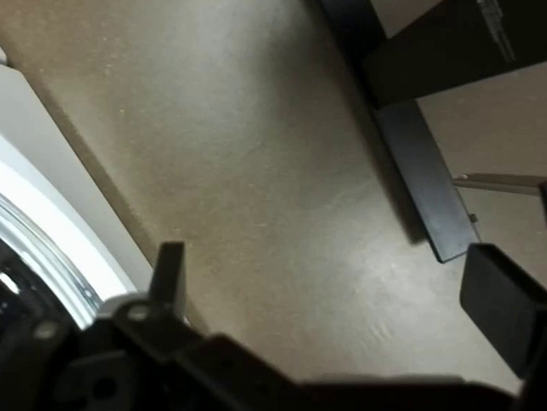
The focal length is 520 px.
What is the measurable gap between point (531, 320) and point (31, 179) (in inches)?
17.11

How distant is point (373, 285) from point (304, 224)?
0.533 ft

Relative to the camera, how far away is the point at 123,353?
0.11 m

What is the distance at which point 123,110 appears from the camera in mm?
861

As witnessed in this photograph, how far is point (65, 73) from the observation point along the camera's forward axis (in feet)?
2.77

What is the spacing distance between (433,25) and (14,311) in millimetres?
480

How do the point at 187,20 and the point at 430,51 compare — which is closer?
the point at 430,51

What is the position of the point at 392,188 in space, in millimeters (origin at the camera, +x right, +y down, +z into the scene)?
(203, -28, 913)

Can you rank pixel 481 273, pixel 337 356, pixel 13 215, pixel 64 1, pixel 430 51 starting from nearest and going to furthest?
1. pixel 481 273
2. pixel 13 215
3. pixel 430 51
4. pixel 64 1
5. pixel 337 356

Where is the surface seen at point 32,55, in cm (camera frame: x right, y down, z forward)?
(-40.5, -25.2, 83.6)

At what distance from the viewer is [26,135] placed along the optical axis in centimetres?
66.0

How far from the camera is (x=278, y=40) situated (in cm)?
87.1

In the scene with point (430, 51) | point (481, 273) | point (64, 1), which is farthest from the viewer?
point (64, 1)

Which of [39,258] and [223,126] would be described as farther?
[223,126]

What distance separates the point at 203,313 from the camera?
910mm

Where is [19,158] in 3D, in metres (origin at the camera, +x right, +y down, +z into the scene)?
(-0.233, -0.043, 0.456)

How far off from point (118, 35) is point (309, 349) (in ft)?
2.09

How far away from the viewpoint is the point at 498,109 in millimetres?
886

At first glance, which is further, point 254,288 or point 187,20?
point 254,288

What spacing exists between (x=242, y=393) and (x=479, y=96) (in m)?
0.89

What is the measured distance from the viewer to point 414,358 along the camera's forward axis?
3.110 ft

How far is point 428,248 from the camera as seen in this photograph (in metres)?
0.93

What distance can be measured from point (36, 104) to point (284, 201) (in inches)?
17.20
